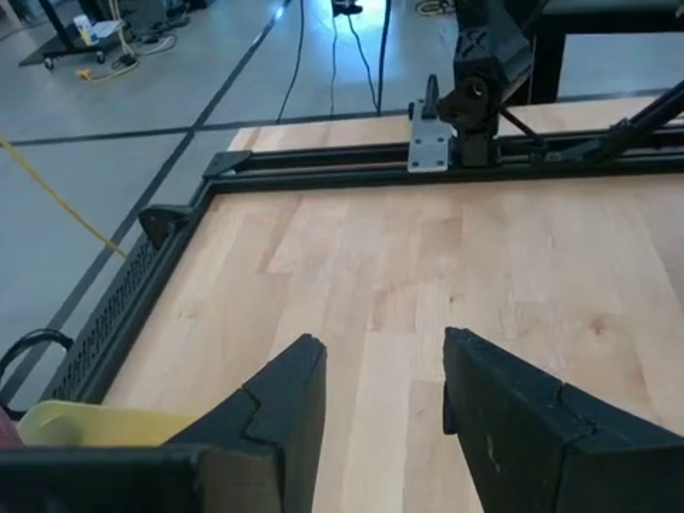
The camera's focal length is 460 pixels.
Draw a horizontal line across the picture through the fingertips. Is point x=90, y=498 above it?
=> No.
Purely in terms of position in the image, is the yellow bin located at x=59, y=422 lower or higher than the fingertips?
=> In the image, the yellow bin located at x=59, y=422 appears lower than the fingertips.
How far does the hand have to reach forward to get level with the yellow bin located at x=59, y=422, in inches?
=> Along the gripper's pointing direction, the yellow bin located at x=59, y=422 lies ahead of the fingertips by 8.6 inches.
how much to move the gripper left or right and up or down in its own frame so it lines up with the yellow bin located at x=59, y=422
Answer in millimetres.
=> In the end effector's frame, pointing the fingers straight at the yellow bin located at x=59, y=422 calls for a shift of 246 millimetres left and 205 millimetres down.
